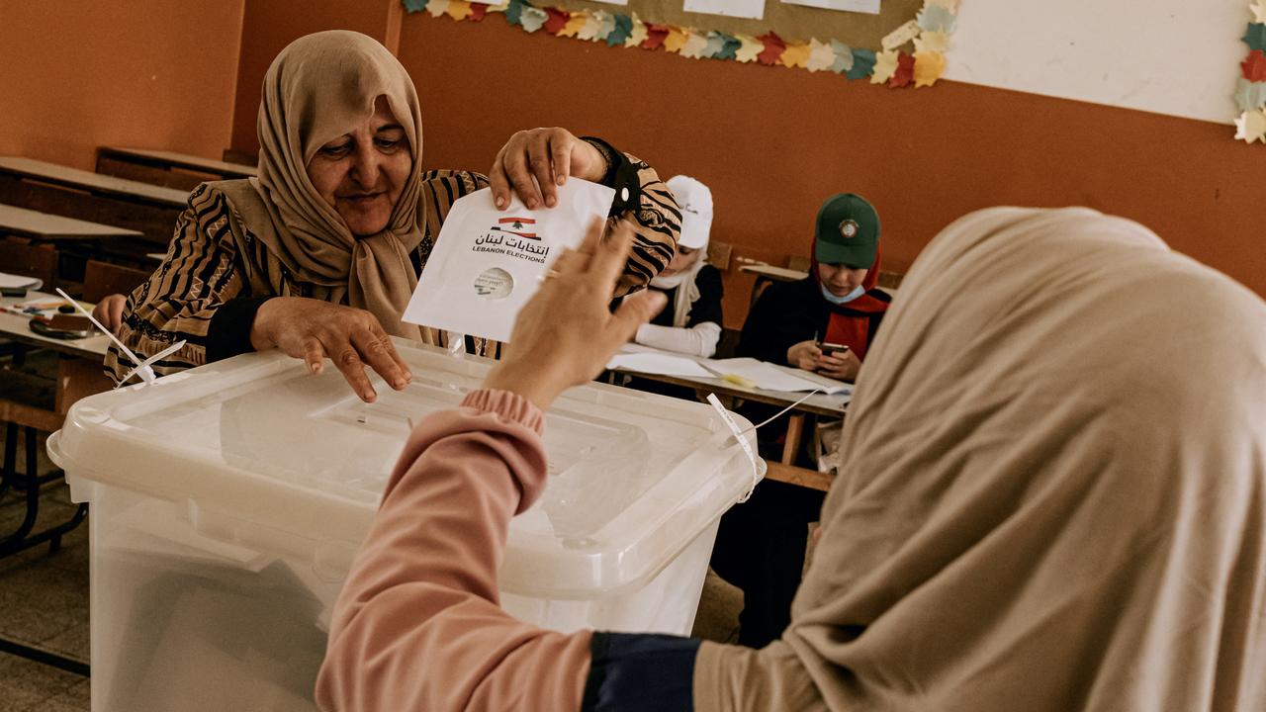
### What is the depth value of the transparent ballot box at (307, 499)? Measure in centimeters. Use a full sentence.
Measured from the camera, the transparent ballot box at (307, 499) is 115 centimeters away.

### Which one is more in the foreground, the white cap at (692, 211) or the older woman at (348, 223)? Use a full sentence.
Between the older woman at (348, 223) and the white cap at (692, 211), the nearer to the camera turns out to be the older woman.

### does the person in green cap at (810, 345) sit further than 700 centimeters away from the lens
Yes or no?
no

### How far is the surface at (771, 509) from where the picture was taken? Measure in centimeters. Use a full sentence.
The estimated depth of the surface at (771, 509) from the camera is 280 centimeters.

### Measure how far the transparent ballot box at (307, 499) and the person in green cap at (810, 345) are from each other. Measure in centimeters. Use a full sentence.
The actual distance between the transparent ballot box at (307, 499) and the person in green cap at (810, 345) is close to 217 centimeters.

